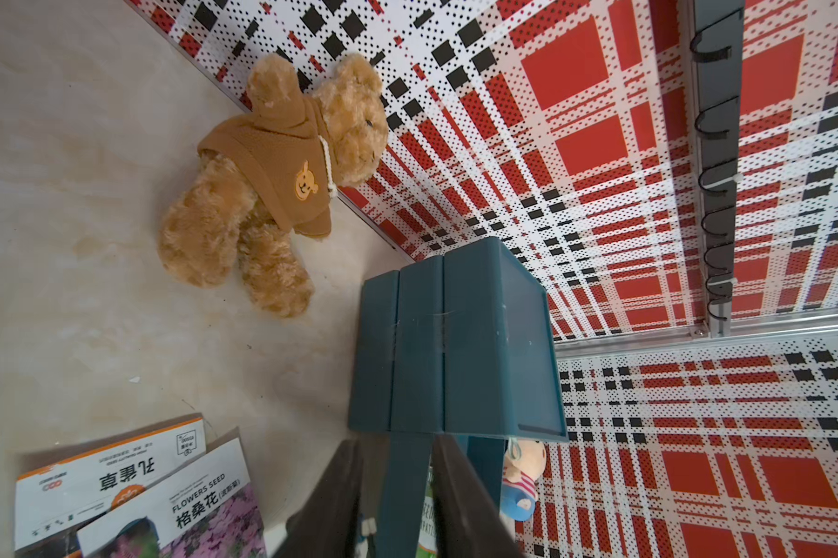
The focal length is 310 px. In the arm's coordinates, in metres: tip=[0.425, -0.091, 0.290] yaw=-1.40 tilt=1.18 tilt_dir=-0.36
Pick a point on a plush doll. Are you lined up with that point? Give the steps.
Plush doll: at (277, 156)
Spot straight below the gripper: (129, 443)
Error right in the image ≈ 0.025 m
Error up in the image ≈ 0.242 m
Image right, in the arm's axes = (cos(yaw), sin(yaw)) = (cos(-1.40), sin(-1.40)) = (0.170, -0.985)
Image up, in the arm's axes = (-sin(yaw), cos(yaw)) = (0.985, 0.170)
Move = error right · image right + error up · image up = 0.025 · (0.170, -0.985) + 0.242 · (0.985, 0.170) = (0.243, 0.017) m
Goal = tip + move = (0.425, -0.091) + (0.243, 0.017) = (0.668, -0.074) m
Length of the move = √(0.243² + 0.017²) = 0.244 m
Lined up (within 0.02 m)? 0.244 ≥ 0.02, so no
